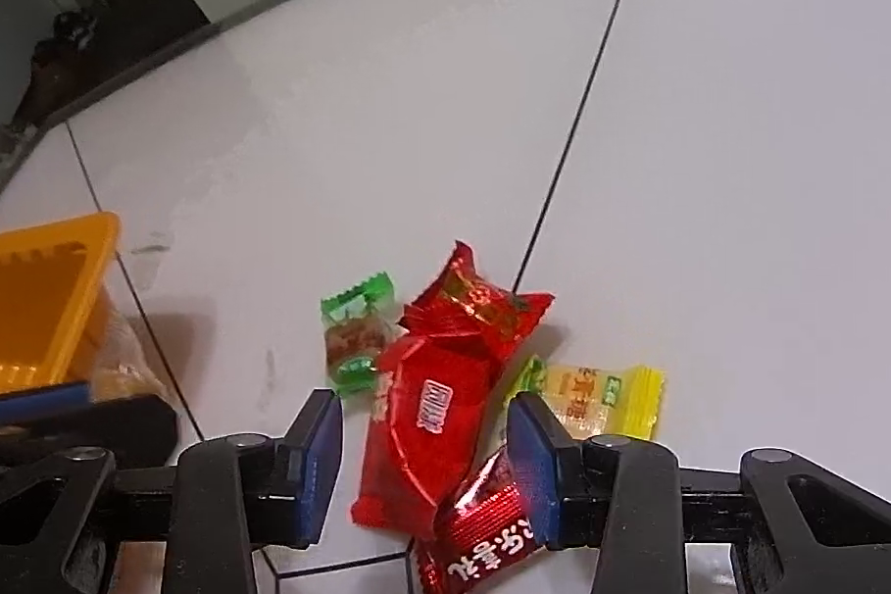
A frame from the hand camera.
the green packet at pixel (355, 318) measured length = 36 millimetres
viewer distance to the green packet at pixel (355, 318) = 237 millimetres
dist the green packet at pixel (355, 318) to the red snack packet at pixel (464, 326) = 51 millimetres
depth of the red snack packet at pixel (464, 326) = 199 millimetres
